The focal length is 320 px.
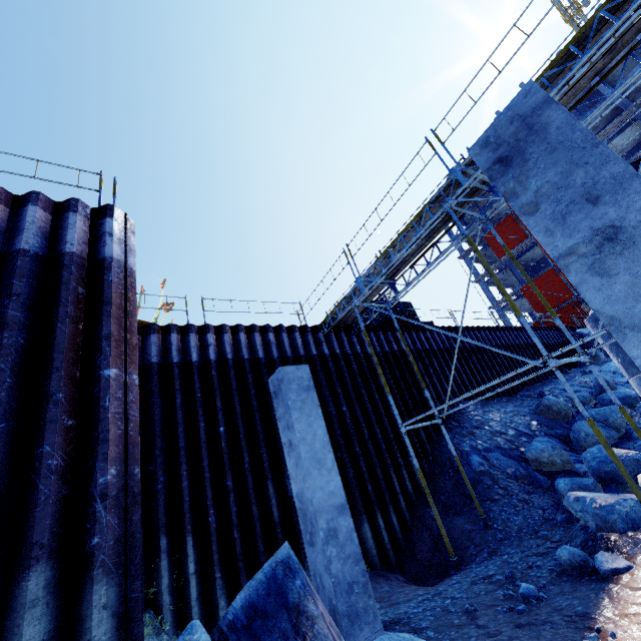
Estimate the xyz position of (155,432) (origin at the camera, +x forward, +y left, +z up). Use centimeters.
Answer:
(766, 394, -267)

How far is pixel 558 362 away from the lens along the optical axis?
568 cm

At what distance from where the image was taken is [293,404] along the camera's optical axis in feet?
18.6

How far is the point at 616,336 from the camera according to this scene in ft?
6.44

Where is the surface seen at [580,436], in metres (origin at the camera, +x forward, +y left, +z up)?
(10.44, -8.46, -3.77)

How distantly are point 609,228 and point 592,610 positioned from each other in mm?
4927

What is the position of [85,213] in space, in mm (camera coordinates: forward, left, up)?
(5461, 4002, 1817)

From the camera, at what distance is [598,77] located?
3167 centimetres

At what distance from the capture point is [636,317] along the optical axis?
189 centimetres

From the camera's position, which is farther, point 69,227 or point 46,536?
point 69,227

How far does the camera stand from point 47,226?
16.6 ft

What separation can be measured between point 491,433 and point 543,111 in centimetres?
1174

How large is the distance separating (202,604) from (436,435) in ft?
28.6

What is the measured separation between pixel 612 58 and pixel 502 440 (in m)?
10.5

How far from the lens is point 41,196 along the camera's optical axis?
5.17m

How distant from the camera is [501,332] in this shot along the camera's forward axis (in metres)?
18.6

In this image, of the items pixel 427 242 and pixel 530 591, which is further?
pixel 427 242

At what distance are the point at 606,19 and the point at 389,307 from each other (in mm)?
7632

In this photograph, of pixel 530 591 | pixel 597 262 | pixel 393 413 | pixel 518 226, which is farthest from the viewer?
pixel 518 226

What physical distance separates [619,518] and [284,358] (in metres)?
8.35

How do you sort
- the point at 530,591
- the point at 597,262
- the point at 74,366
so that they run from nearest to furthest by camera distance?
the point at 597,262, the point at 74,366, the point at 530,591

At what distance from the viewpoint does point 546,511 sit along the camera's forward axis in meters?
7.80

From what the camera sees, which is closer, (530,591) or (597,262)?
(597,262)
